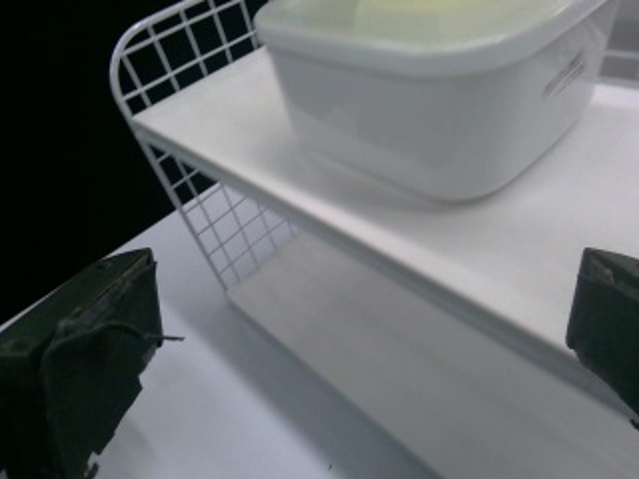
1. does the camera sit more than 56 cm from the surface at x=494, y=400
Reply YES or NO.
NO
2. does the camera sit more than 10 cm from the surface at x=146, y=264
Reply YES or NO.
NO
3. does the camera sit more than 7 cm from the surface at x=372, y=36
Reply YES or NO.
YES
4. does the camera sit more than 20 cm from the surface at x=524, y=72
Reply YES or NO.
NO
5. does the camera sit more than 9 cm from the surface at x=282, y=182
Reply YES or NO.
YES
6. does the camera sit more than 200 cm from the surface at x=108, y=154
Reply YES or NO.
NO
